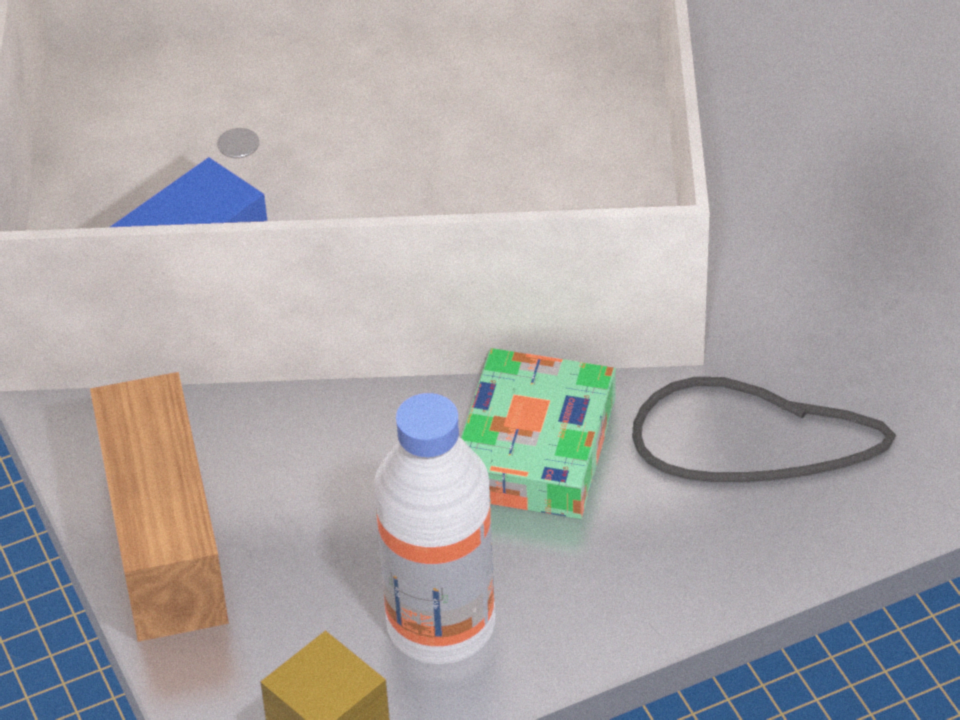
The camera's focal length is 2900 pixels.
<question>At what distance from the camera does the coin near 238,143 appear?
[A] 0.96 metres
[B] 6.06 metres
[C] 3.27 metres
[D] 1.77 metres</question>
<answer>[D] 1.77 metres</answer>
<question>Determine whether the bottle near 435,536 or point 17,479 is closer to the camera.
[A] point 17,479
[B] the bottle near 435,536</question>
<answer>[B] the bottle near 435,536</answer>
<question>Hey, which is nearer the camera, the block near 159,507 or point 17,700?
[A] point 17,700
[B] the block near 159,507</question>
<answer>[B] the block near 159,507</answer>
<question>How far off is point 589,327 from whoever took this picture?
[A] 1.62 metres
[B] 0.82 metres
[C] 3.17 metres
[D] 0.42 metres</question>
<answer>[A] 1.62 metres</answer>
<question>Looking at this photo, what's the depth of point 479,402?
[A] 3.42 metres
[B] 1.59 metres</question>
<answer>[B] 1.59 metres</answer>
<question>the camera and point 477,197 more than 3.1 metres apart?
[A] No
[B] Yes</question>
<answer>[A] No</answer>
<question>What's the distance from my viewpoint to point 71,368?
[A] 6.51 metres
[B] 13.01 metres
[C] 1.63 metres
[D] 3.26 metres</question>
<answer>[C] 1.63 metres</answer>
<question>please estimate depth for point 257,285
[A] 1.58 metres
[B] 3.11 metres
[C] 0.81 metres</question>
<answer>[A] 1.58 metres</answer>
